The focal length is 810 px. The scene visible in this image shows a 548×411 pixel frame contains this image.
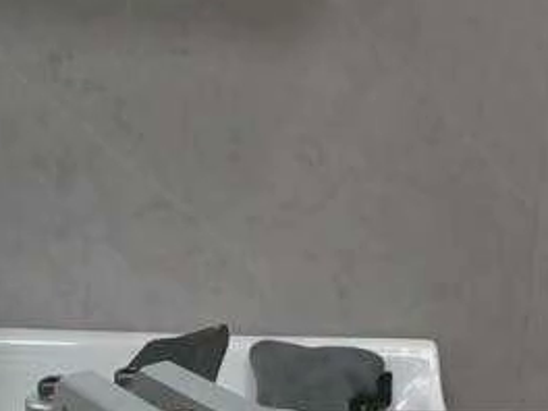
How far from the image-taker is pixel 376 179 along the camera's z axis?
0.64 meters

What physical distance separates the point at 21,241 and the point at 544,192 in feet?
1.37

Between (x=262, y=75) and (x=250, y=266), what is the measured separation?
6.06 inches

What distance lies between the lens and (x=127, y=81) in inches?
24.72

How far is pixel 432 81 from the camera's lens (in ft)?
2.04

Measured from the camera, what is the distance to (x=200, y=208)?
2.134 feet

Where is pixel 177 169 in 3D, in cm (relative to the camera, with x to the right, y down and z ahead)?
(-7.4, -2.9, 64.3)

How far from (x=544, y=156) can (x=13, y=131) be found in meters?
0.42

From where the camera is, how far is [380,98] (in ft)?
2.06

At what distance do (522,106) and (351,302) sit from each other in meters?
0.21

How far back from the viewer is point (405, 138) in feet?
2.08

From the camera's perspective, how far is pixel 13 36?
2.040 feet

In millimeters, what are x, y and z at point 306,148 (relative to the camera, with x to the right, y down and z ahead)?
(26, -45, 637)

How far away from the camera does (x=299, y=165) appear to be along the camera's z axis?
641 mm

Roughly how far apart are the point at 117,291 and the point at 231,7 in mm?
243

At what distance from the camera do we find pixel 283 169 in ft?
2.11

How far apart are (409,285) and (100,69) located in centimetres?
29.8

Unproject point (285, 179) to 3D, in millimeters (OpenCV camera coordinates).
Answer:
(10, -21, 644)
